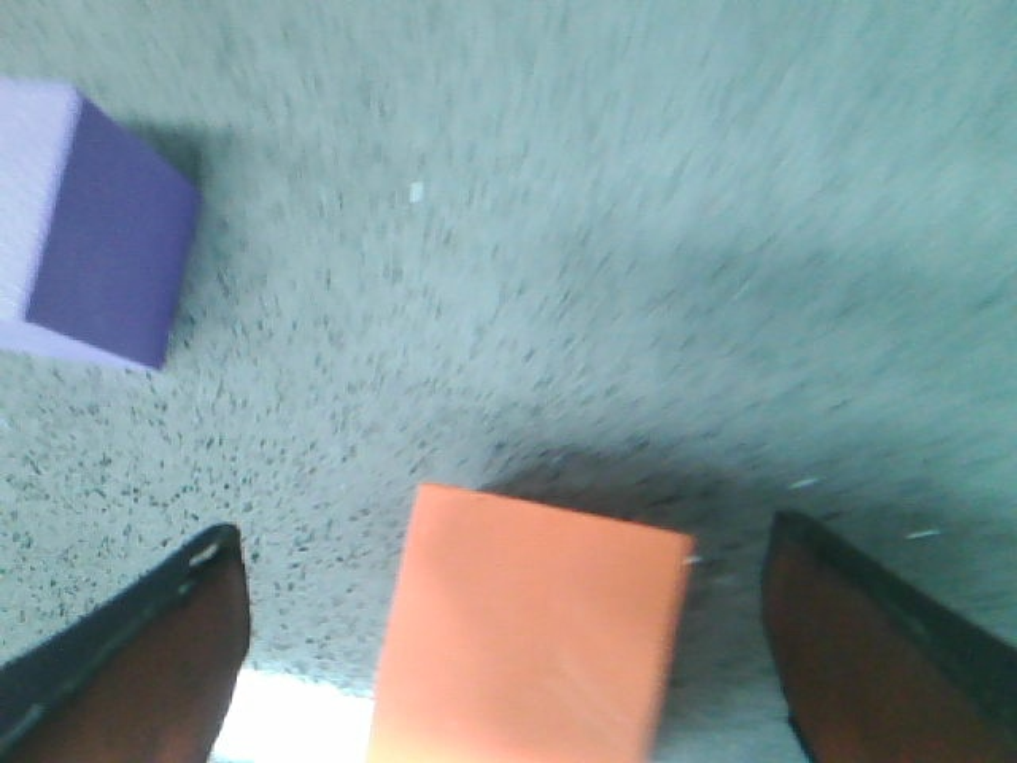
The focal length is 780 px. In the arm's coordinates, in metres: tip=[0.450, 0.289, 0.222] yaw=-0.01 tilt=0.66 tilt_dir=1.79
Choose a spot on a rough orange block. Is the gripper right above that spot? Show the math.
Rough orange block: pixel (528, 650)
Going straight down, the gripper lands at: (562, 579)
Error right in the image ≈ -0.008 m
Error up in the image ≈ -0.013 m
Image right, in the arm's axes = (cos(yaw), sin(yaw)) = (cos(-0.01), sin(-0.01)) = (1.000, -0.010)
Image up, in the arm's axes = (-sin(yaw), cos(yaw)) = (0.010, 1.000)
Move = error right × image right + error up × image up = -0.008 × (1.000, -0.010) + (-0.013) × (0.010, 1.000) = (-0.008, -0.013) m
Goal = tip + move = (0.450, 0.289) + (-0.008, -0.013) = (0.442, 0.276) m
Distance to move = √((-0.008)² + (-0.013)²) = 0.015 m
Lined up (within 0.02 m)? 0.015 < 0.02, so yes
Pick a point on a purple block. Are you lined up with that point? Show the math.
Purple block: pixel (97, 213)
Going straight down, the gripper lands at: (562, 579)
Error right in the image ≈ -0.119 m
Error up in the image ≈ 0.096 m
Image right, in the arm's axes = (cos(yaw), sin(yaw)) = (cos(-0.01), sin(-0.01)) = (1.000, -0.010)
Image up, in the arm's axes = (-sin(yaw), cos(yaw)) = (0.010, 1.000)
Move = error right × image right + error up × image up = -0.119 × (1.000, -0.010) + 0.096 × (0.010, 1.000) = (-0.118, 0.097) m
Goal = tip + move = (0.450, 0.289) + (-0.118, 0.097) = (0.332, 0.386) m
Distance to move = √((-0.118)² + 0.097²) = 0.153 m
Lined up (within 0.02 m)? 0.153 ≥ 0.02, so no
